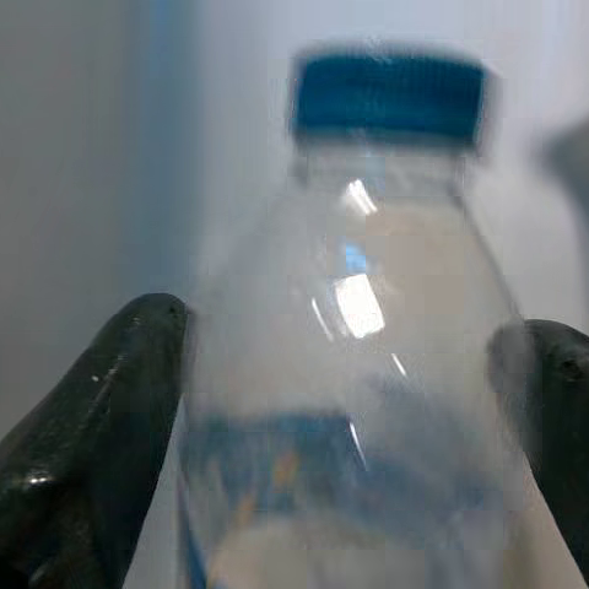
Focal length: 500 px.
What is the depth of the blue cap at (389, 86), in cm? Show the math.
Physical span ≈ 1.2 cm
Endpoints: (387, 135), (391, 53)
Span in pixels = √((391 - 387)² + (135 - 53)²) = 82 px
Distance from the camera = focal length × physical span / span in pixels = 500 × 1.2 / 82 = 7.3 cm
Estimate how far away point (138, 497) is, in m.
0.07
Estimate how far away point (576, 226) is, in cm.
10.9
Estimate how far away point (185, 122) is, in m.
0.12
